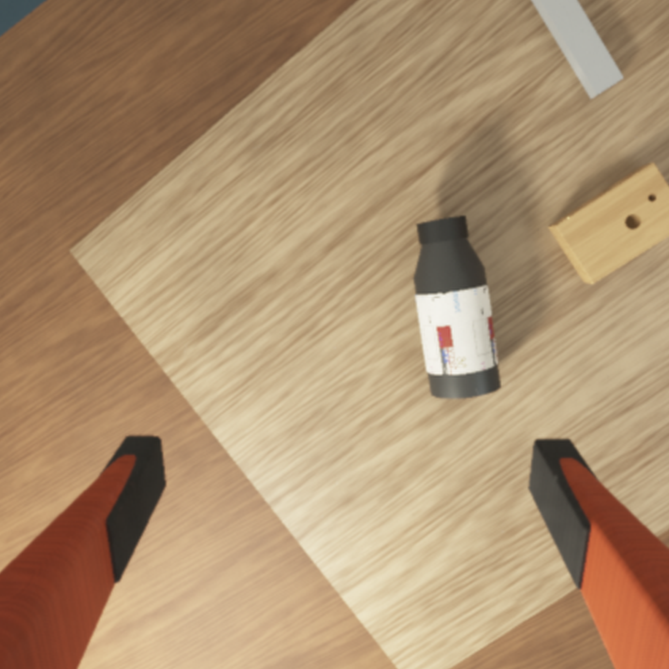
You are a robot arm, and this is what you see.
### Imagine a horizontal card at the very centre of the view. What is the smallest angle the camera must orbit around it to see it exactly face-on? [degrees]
10

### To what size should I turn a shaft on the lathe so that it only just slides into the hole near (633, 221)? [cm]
0.9

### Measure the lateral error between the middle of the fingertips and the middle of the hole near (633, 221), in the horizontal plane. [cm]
17.0

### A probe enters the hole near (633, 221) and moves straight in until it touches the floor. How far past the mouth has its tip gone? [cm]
1.0

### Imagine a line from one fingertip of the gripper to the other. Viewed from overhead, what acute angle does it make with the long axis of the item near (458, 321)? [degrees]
81

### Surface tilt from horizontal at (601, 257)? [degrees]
0

